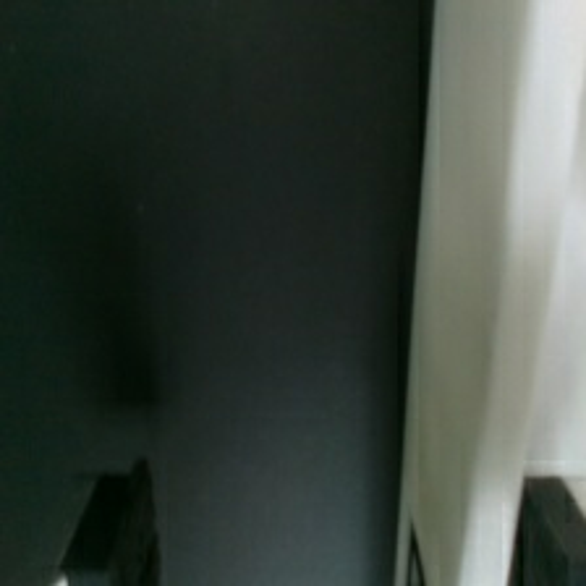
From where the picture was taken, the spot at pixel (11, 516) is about 9.7 cm away.
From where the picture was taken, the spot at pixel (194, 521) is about 9.8 cm away.
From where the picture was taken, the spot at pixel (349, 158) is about 7.9 cm away.
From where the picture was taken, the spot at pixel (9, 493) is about 9.6 cm away.
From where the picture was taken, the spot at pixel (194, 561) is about 10.1 cm away.
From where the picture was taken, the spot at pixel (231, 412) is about 9.2 cm away.
